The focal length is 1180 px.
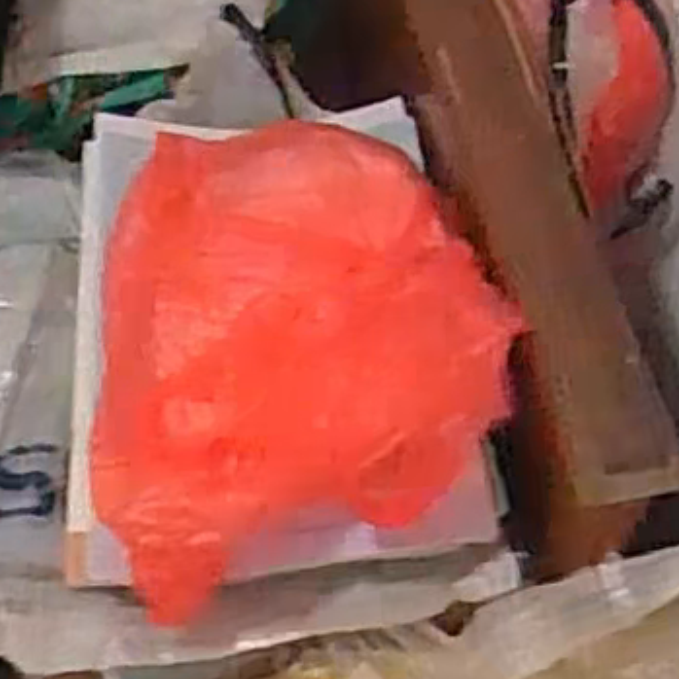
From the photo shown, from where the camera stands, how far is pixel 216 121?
81.4cm

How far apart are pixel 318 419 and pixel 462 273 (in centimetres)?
10.1

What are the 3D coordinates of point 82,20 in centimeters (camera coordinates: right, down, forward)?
(-18.6, -23.0, 82.9)

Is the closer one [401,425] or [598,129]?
[401,425]

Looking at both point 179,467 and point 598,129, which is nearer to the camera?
point 179,467

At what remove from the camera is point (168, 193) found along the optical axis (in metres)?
0.669

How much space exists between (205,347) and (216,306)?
3.2cm

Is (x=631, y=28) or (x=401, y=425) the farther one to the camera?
(x=631, y=28)

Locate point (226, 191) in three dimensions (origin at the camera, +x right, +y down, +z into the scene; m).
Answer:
(-0.064, -0.084, 0.665)

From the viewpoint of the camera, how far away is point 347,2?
33.16 inches

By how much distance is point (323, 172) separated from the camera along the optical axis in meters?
0.658

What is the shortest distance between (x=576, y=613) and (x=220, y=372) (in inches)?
8.20

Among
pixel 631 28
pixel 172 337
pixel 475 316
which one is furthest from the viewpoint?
pixel 631 28

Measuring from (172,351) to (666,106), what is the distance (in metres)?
0.360

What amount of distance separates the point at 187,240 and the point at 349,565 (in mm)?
198

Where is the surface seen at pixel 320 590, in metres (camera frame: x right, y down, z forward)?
(-0.011, 0.130, 0.636)

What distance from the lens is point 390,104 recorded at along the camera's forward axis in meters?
0.797

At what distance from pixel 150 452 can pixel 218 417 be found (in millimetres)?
39

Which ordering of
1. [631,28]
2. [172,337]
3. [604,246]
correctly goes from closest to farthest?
1. [172,337]
2. [631,28]
3. [604,246]

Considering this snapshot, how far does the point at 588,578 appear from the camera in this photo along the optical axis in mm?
581

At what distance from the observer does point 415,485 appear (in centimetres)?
59.3

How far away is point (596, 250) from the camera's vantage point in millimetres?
826

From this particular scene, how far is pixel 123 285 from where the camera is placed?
2.177 feet
